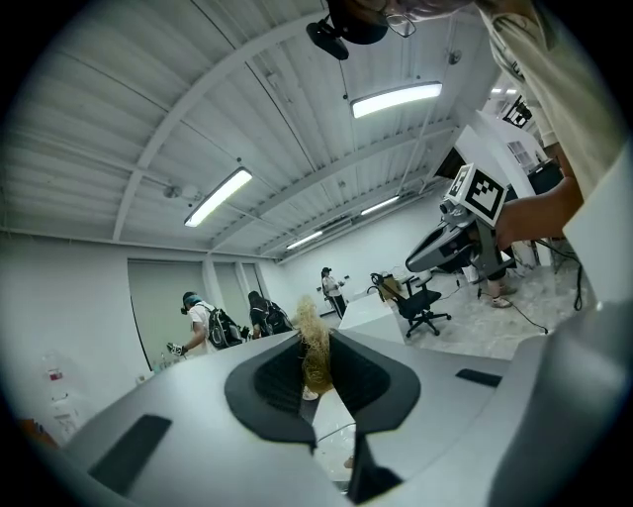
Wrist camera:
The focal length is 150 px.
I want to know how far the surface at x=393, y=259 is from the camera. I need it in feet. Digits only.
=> 13.3
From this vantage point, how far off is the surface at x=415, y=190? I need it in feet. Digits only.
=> 12.4
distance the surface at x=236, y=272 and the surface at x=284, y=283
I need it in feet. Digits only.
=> 4.6
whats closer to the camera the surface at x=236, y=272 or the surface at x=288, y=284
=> surface at x=236, y=272
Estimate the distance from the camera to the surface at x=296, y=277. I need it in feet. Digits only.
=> 14.4
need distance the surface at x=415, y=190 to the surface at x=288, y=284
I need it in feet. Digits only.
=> 15.7
